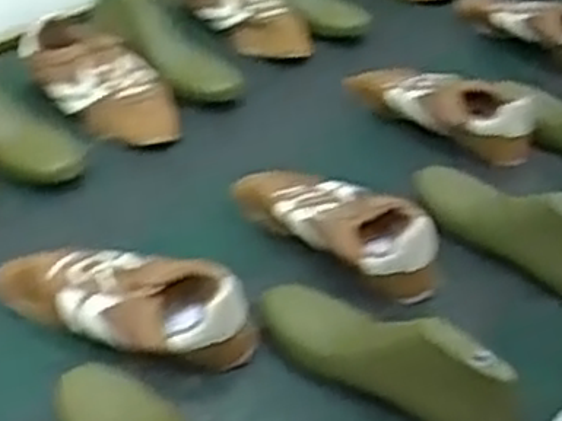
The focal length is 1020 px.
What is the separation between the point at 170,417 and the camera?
2.508 feet

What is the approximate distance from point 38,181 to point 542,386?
1.922 ft

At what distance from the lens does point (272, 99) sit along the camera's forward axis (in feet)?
4.35

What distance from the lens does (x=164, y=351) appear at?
0.88 m

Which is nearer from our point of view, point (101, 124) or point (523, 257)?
point (523, 257)

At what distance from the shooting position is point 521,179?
1.22 metres

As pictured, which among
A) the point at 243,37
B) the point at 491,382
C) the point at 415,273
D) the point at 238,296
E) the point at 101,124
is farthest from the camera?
the point at 243,37

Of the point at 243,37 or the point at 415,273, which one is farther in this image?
the point at 243,37

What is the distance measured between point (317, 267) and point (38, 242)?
28.4cm

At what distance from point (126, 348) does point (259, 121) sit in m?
0.48

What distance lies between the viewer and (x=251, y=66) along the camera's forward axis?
4.471 feet

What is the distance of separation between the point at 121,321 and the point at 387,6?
833mm

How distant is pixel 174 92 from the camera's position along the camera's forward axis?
4.056 ft

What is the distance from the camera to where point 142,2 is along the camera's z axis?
133.1 cm

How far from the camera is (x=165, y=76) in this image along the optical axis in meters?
1.24

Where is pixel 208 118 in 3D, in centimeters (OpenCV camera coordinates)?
(-8.8, -11.1, 124.5)

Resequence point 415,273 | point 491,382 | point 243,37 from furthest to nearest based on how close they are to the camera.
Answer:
1. point 243,37
2. point 415,273
3. point 491,382

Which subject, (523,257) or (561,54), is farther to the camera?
(561,54)

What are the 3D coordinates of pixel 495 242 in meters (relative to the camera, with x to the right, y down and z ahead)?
(0.225, 0.034, 1.068)

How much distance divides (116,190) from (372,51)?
0.52 meters

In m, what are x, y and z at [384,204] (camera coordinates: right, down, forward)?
(0.105, -0.006, 1.034)

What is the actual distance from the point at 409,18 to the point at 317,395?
812 mm

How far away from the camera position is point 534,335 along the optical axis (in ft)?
3.56
